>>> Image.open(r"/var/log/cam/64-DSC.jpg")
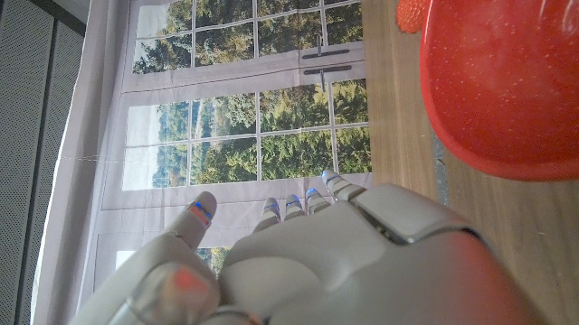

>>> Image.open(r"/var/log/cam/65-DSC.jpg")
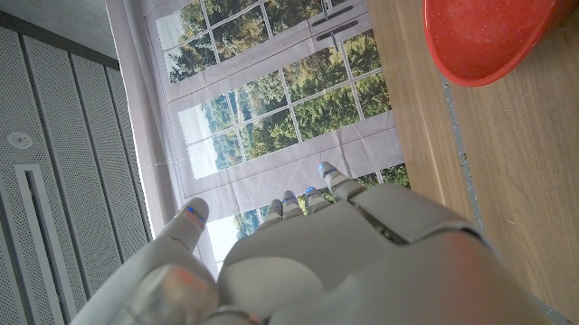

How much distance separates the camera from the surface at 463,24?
About 24.2cm.
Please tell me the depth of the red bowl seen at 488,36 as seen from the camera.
The camera is 22.7cm from the red bowl seen at 488,36.
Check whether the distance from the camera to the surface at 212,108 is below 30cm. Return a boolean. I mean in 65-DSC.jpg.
False
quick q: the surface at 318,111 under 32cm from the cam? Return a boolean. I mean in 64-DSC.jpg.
False
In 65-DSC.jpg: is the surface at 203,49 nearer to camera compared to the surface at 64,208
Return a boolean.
True
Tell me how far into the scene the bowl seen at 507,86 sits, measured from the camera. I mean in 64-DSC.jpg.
13.5cm from the camera.
